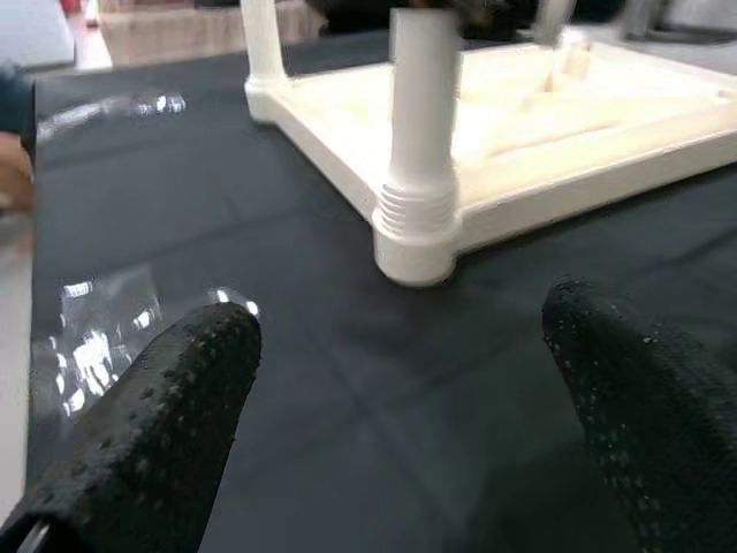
The distance from the camera to pixel (397, 93) comes out to 22.7 cm.
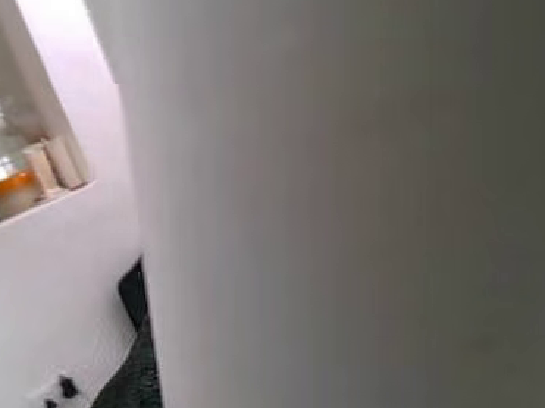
The distance from the camera to pixel (201, 345) comes out to 5.2 cm.
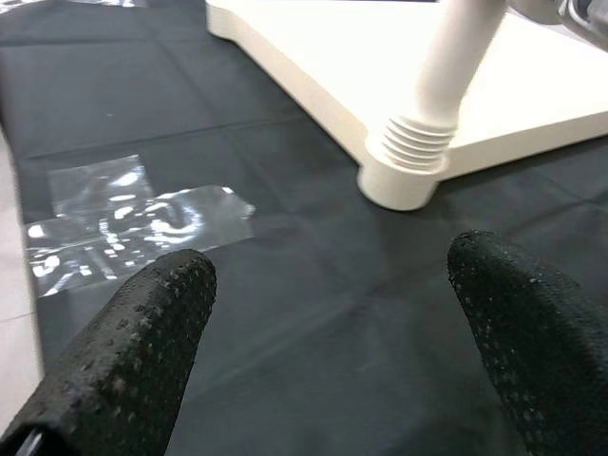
The distance from the camera to pixel (290, 216) comes out to 24.7 cm.
